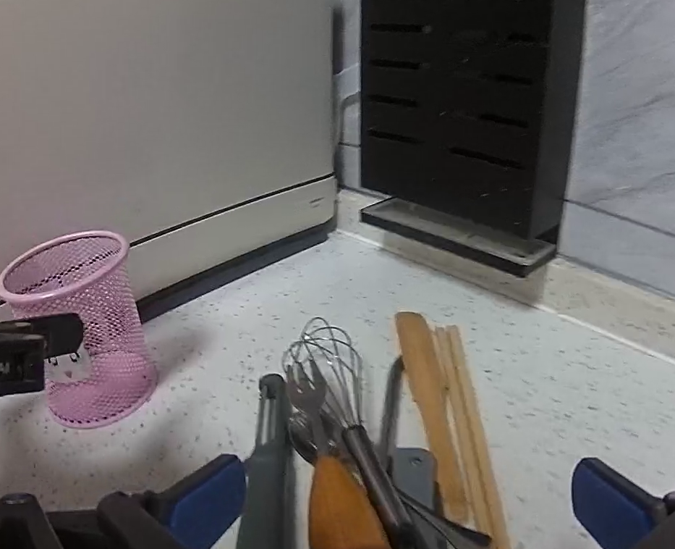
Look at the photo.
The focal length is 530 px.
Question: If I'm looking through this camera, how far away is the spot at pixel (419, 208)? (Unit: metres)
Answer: Approximately 0.465 metres.

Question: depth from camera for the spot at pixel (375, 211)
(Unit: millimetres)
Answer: Approximately 463 millimetres.

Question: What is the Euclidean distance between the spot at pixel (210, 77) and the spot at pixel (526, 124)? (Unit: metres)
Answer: Approximately 0.238 metres.

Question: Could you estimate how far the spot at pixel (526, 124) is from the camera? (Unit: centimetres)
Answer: Approximately 32.6 centimetres.

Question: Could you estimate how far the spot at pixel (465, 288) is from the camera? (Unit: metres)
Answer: Approximately 0.445 metres.

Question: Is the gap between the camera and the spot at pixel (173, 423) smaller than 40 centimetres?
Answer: Yes.

